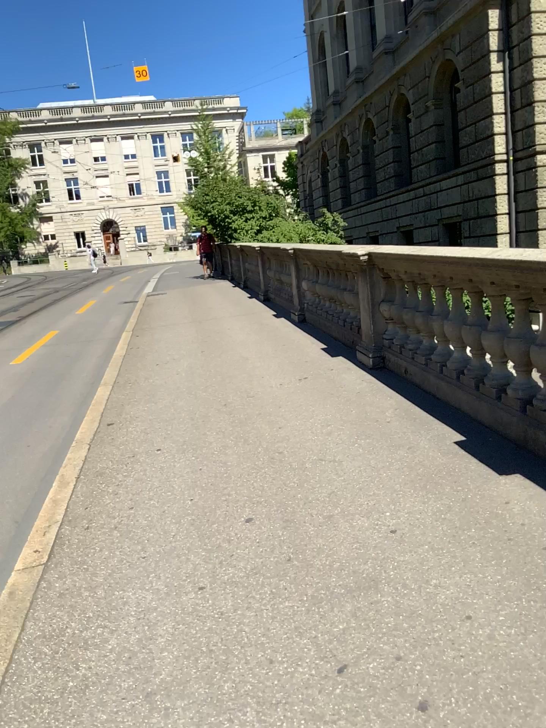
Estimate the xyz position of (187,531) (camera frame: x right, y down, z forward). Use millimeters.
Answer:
(-421, 827, 2949)

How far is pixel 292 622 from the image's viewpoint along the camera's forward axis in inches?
86.1

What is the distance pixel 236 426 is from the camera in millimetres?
4406

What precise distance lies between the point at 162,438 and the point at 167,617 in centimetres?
212

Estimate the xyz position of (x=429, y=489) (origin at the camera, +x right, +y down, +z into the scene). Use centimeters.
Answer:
(78, 64, 302)

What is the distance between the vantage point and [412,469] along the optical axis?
3.29 meters

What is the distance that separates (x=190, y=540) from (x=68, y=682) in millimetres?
920

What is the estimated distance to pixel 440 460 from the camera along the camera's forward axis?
131 inches

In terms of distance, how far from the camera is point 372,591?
7.54 ft

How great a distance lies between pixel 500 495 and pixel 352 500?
70cm

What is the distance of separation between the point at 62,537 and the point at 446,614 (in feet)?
6.22

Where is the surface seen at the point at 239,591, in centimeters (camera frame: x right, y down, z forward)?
(-14, 92, 242)

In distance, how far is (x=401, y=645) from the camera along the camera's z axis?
2.00 m

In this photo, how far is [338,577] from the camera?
2422 millimetres

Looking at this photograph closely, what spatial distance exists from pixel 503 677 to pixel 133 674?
1.18 meters

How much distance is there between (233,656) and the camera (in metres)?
2.05

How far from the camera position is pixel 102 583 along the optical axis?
8.49 ft
